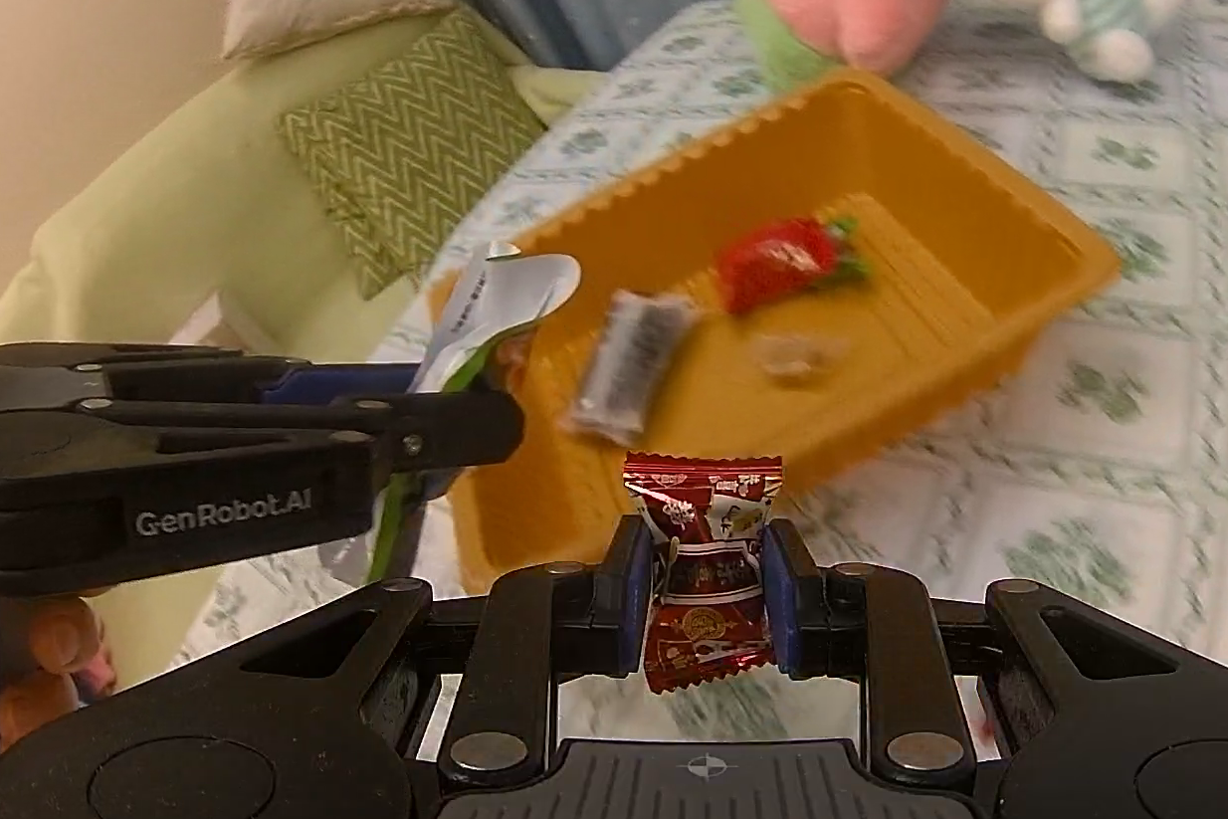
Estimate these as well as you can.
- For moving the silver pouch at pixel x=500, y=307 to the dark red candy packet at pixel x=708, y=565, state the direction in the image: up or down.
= down
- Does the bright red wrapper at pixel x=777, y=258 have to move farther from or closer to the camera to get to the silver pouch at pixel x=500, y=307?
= closer
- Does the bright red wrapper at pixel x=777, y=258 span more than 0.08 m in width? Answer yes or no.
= No
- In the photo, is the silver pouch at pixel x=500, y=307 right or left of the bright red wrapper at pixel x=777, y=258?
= left
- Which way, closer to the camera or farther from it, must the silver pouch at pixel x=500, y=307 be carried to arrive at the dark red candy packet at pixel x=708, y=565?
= closer
